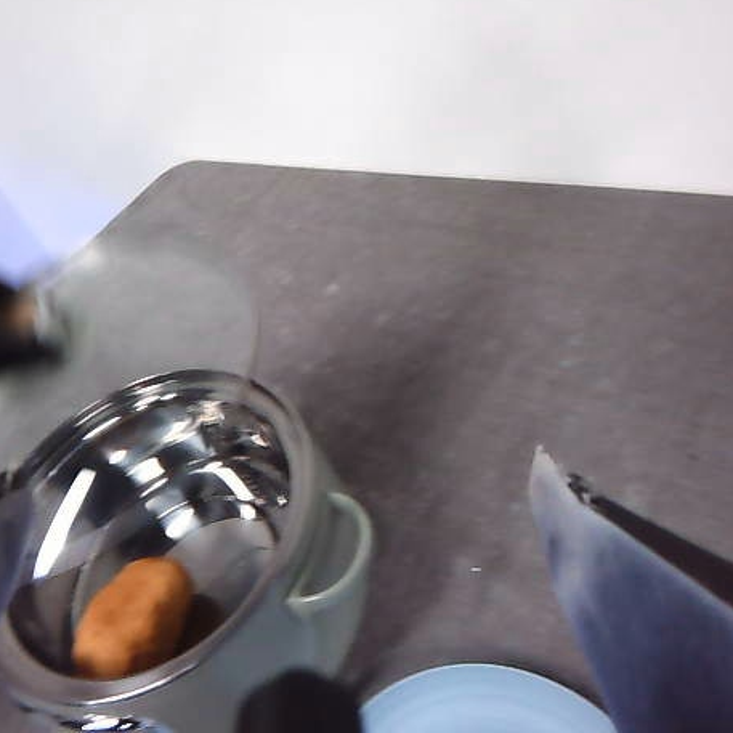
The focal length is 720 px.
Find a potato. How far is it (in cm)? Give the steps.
Position in the image: (133, 615)
Edges: (80, 618), (186, 618)
Size in the image = 186 - 80 = 106 px
Real size ~ 6.6 cm
Depth = focal length * real size / size in the image = 720 * 6.6 / 106 = 44.8 cm
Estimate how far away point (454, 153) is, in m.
0.804
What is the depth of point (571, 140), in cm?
70.8
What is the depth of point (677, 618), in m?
0.093
